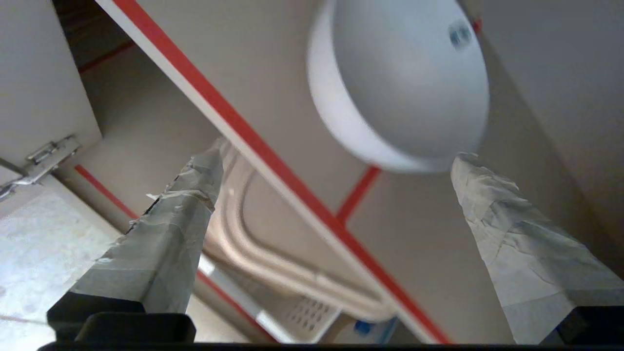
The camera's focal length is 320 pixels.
Pixel (x=246, y=213) closer than the dish @ (x=404, y=87)? no
Need depth of pixel (x=25, y=177) from the camera. I need it in inches. Use a full sentence. From where the picture was taken, pixel (x=25, y=177) is about 14.7 inches away.
Could you work out the distance between the dish @ (x=404, y=87) and pixel (x=58, y=72), in inches? Use a full sentence. The distance of the dish @ (x=404, y=87) from pixel (x=58, y=72) is about 11.2 inches.
